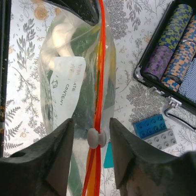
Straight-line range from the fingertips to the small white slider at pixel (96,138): 1.6 cm.
